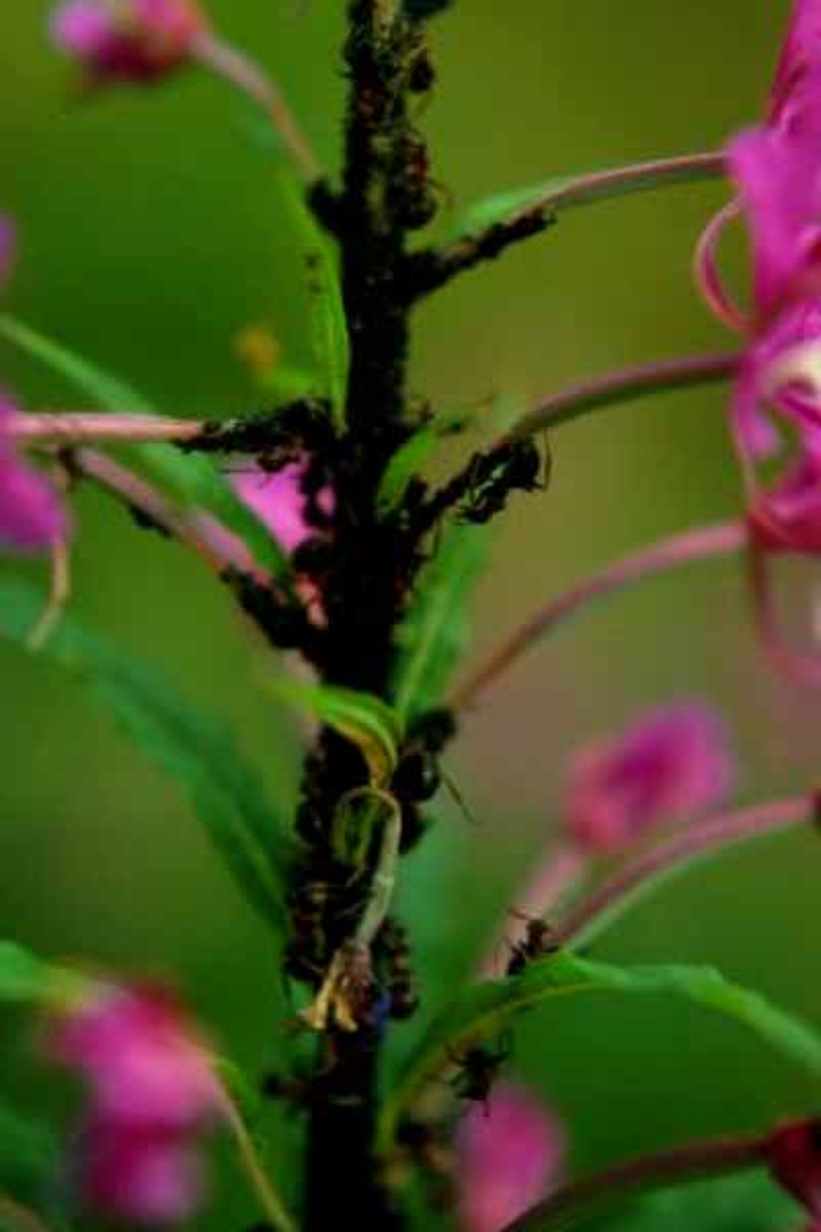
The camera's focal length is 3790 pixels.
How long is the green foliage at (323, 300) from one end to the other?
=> About 1.6 centimetres.
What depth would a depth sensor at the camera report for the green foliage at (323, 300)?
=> About 23.6 centimetres.
